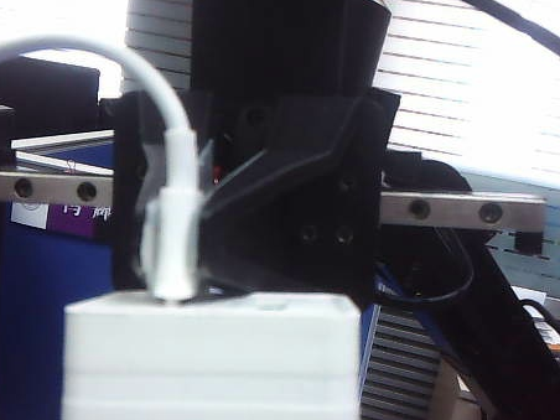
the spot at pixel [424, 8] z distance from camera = 144.0 cm
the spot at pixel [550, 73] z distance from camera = 141.8 cm
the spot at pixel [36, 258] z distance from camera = 84.9 cm
